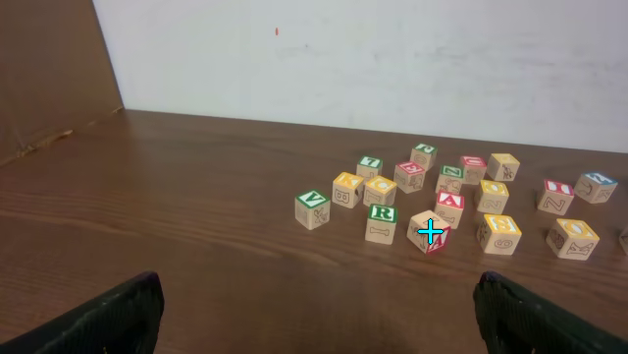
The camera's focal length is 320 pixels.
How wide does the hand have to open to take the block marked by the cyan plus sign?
Roughly 46 millimetres.
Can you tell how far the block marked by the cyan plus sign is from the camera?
Roughly 321 millimetres.
